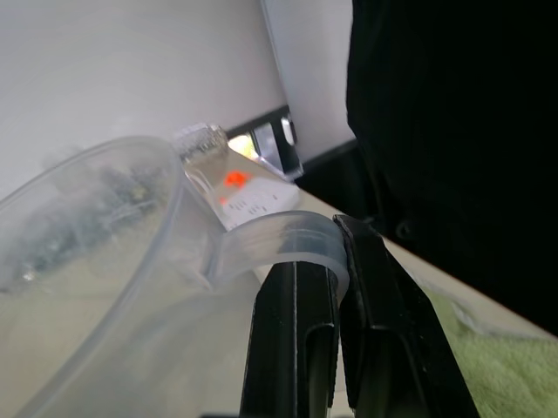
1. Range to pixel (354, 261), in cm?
7.2 cm.
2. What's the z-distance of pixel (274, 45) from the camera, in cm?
83.6 cm.
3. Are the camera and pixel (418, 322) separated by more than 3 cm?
Yes.
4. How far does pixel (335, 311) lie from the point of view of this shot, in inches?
2.5 in.
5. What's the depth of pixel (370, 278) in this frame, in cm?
6.7 cm.
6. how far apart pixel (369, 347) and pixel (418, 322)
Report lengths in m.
0.010 m.
